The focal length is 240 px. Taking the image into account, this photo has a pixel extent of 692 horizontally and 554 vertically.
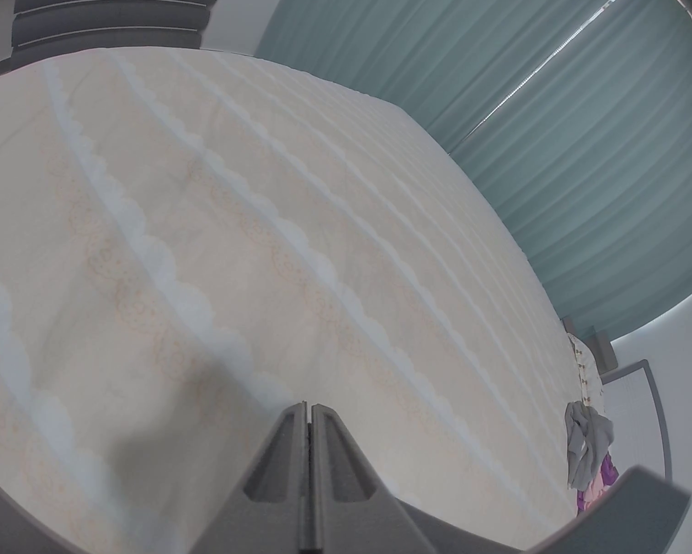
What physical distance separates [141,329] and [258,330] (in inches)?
2.14

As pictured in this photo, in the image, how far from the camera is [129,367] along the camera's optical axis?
6.6cm

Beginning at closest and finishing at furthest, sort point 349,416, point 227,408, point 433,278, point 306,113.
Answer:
point 227,408 < point 349,416 < point 433,278 < point 306,113

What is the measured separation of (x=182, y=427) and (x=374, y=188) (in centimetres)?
27.3

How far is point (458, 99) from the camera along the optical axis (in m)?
1.087

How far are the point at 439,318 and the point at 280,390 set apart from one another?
16.4 centimetres

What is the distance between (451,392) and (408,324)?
6.9cm

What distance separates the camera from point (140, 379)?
6.7 cm

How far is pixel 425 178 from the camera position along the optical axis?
1.462ft

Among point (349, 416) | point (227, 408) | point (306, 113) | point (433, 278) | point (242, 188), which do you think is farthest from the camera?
point (306, 113)

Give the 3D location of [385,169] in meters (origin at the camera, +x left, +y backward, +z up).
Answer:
(-0.058, -0.324, 0.151)

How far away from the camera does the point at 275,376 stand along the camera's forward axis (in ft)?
0.339

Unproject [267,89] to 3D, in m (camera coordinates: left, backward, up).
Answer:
(0.097, -0.262, 0.256)

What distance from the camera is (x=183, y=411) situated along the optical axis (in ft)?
0.235

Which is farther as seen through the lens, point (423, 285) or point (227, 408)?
point (423, 285)

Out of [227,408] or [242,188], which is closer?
[227,408]

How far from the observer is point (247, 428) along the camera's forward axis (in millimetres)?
84

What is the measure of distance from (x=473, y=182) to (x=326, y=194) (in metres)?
1.408

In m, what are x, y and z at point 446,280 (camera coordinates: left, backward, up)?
(-0.113, -0.262, -0.003)

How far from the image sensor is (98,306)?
0.066 metres

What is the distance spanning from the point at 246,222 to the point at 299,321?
0.068 metres

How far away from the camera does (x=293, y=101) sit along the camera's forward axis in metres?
0.285

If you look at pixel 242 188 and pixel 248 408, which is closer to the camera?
pixel 248 408
